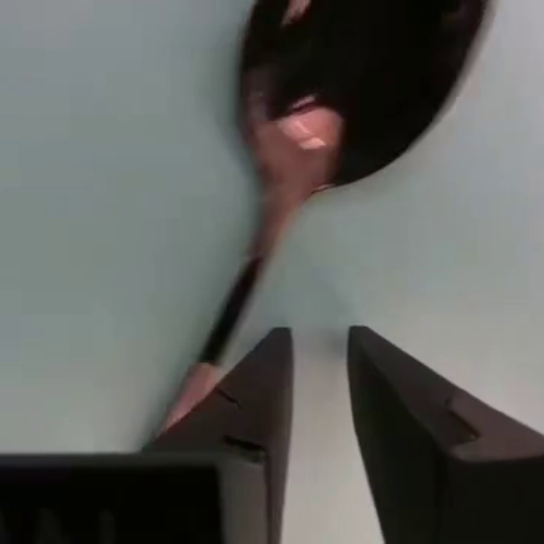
The distance from the fingertips to the dark-handled spoon @ (361, 76) is 57 millimetres.
